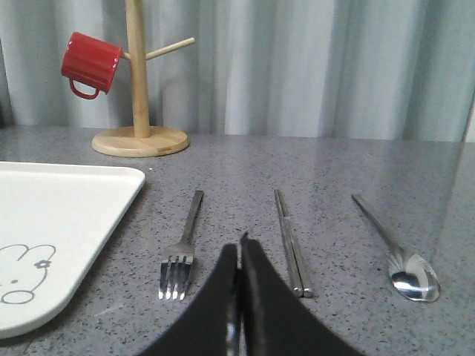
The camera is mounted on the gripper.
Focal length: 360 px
Relative to the camera, the fork at (175, 266) sits at a depth of 28.2 cm.
In the left-right direction, the fork at (175, 266) is displaced from the claw by 5.0 cm left.
For the fingers to line up with the spoon at (413, 276), the hand should shift 13.4 cm right.
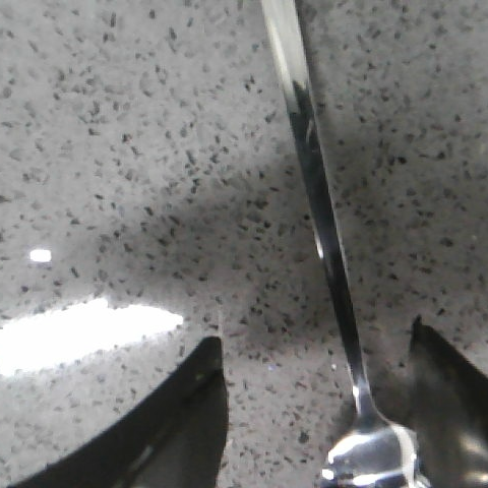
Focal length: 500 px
Relative to the camera, the spoon at (376, 454) sits at a depth of 15.4 cm.
In the left-right direction, the spoon at (376, 454) is displaced from the claw by 1.8 cm right.
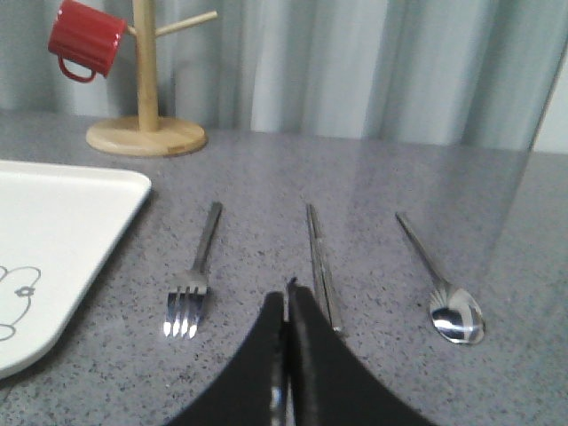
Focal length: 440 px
Relative to the camera, the white plate at (66, 215) sits at a depth of 37.7 cm.
In the left-right direction, the spoon at (456, 315) is displaced from the claw by 11.6 cm right.
